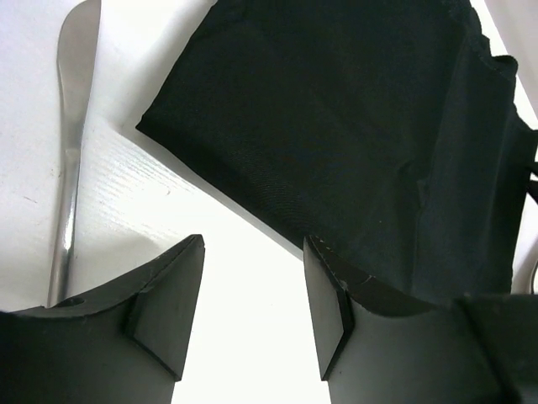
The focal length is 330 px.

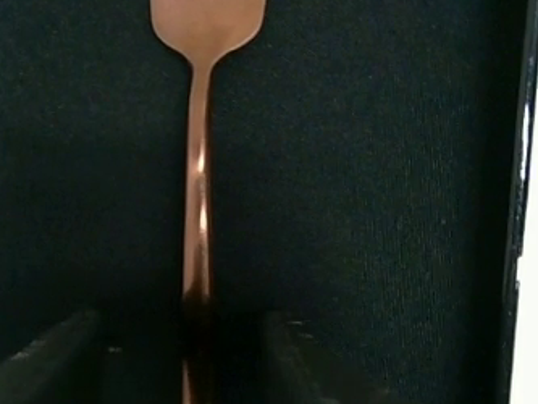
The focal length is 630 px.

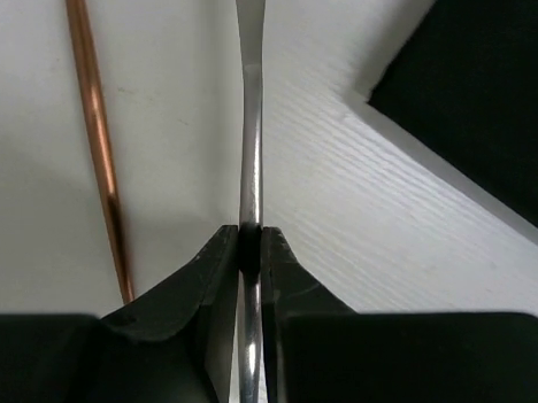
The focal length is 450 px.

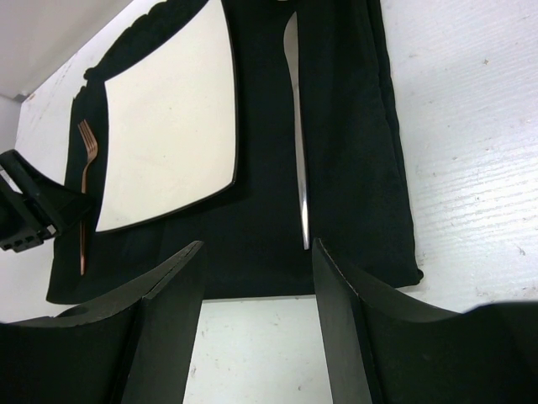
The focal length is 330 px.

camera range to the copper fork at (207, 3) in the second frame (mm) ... 135
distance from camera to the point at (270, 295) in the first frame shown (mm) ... 213
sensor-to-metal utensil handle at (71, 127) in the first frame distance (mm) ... 150
